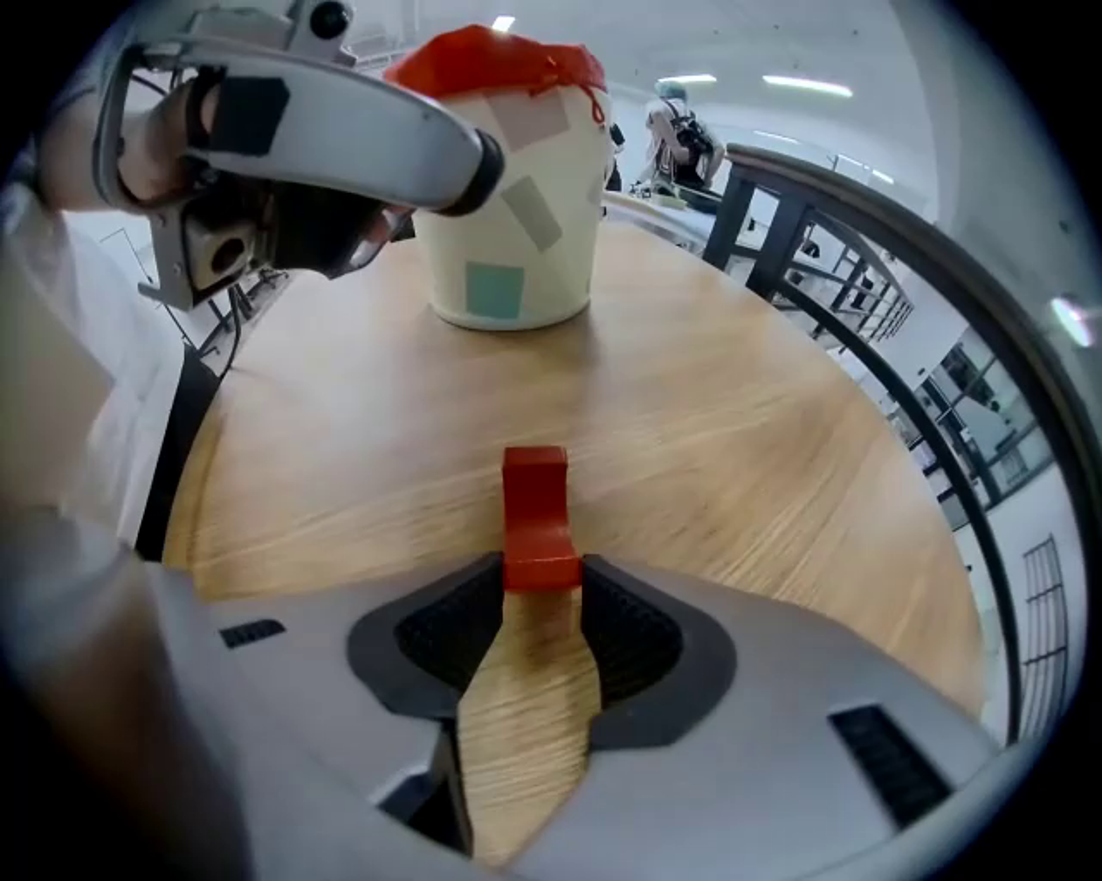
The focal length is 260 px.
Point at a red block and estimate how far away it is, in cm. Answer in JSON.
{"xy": [541, 558], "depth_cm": 10.8}
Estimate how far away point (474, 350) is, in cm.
21.6
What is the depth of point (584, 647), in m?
0.098
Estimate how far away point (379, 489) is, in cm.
14.0
